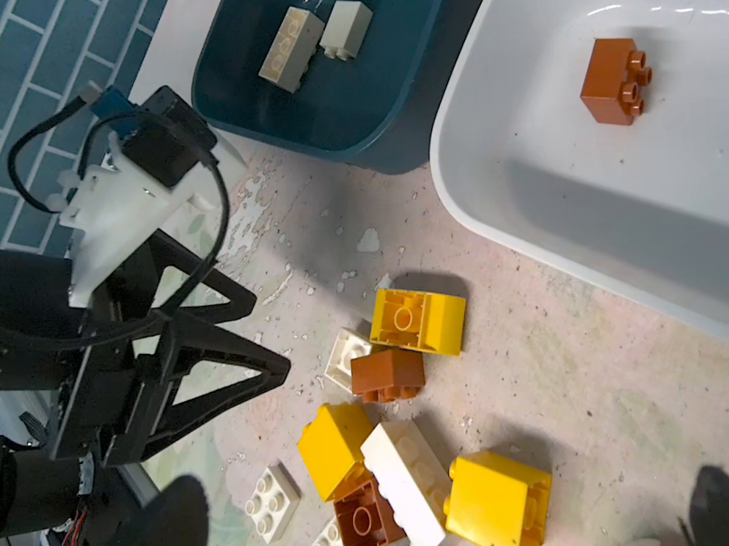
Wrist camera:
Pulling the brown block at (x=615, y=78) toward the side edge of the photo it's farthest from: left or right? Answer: left
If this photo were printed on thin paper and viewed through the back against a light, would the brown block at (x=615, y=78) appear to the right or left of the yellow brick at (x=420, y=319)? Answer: left
